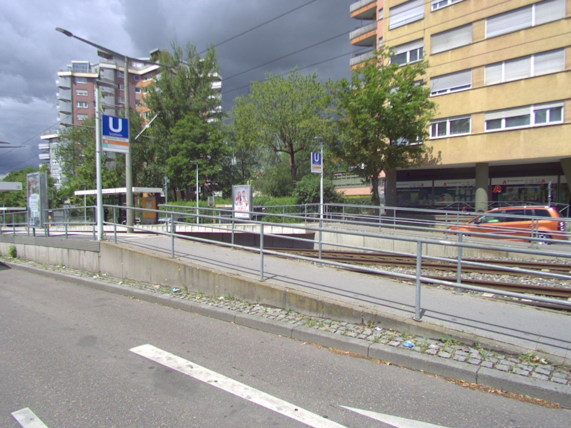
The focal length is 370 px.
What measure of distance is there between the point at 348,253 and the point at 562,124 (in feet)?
52.3

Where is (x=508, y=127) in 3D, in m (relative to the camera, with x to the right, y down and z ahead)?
(13.11, -5.01, 23.09)

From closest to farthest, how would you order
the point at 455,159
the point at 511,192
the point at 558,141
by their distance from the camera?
the point at 558,141 < the point at 455,159 < the point at 511,192

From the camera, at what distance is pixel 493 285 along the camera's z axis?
7.83 metres

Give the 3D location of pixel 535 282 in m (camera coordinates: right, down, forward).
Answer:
(5.20, 1.39, 8.18)

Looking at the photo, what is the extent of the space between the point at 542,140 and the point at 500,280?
17.6 m

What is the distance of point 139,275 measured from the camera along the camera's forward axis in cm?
772

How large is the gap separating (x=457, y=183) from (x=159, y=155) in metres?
41.8

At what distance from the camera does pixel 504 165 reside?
87.6ft

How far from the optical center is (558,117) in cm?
2176

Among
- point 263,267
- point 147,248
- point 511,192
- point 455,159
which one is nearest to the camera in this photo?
point 263,267

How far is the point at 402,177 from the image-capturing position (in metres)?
30.7

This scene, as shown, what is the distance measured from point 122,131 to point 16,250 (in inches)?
303

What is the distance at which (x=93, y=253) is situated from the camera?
9.17 metres

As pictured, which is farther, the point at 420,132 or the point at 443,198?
the point at 443,198

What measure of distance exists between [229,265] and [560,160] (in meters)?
25.3

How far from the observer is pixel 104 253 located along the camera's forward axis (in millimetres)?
8787

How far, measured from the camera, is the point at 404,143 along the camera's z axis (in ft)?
80.0

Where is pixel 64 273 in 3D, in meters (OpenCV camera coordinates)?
(-5.83, 1.53, 9.32)

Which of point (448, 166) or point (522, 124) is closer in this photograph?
point (522, 124)

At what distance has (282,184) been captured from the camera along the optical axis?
155 feet

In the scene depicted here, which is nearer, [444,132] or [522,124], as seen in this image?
[522,124]

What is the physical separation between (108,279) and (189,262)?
2.72m
